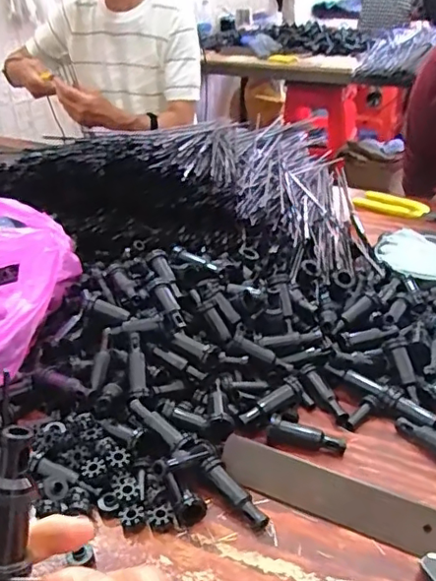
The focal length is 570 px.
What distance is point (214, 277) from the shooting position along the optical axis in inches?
24.23

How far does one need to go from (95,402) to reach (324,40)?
227.6 centimetres

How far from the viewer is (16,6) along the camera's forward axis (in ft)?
6.12

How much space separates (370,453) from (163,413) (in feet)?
0.59

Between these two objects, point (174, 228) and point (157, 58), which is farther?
point (157, 58)

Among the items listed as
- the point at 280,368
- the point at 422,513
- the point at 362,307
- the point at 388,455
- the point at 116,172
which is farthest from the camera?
the point at 116,172

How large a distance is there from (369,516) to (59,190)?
23.26 inches

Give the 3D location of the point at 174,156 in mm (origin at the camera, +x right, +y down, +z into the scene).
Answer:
(-59, -175, 775)

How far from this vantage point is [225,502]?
0.43 m

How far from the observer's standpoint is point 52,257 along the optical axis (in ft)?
1.75

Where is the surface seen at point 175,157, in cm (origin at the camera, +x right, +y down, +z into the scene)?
(-5.7, -17.2, 76.8)

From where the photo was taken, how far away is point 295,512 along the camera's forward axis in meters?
0.42

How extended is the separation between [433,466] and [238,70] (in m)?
1.97

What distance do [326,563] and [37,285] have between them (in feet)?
1.12

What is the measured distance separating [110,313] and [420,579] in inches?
13.63

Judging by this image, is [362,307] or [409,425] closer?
[409,425]

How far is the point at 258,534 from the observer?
0.40 metres

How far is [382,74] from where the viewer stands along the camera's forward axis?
6.342 feet

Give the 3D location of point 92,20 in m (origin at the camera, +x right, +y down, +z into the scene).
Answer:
(-0.326, -0.683, 1.523)

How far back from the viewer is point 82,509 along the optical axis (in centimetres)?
40.6

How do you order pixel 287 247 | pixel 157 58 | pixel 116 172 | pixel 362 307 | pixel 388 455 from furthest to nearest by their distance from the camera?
pixel 157 58, pixel 116 172, pixel 287 247, pixel 362 307, pixel 388 455

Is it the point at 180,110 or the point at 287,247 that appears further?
the point at 180,110

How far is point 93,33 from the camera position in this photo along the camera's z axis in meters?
1.53
